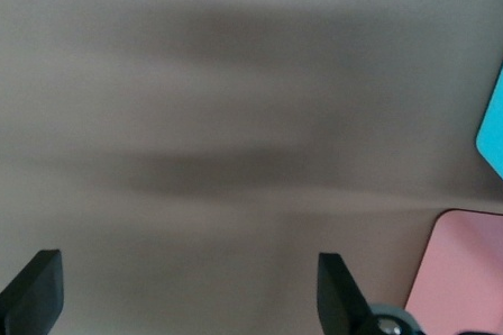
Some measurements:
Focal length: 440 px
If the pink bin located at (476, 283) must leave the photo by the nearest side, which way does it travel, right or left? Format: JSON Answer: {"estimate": "right"}
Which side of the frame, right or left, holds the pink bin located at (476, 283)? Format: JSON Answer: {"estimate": "right"}
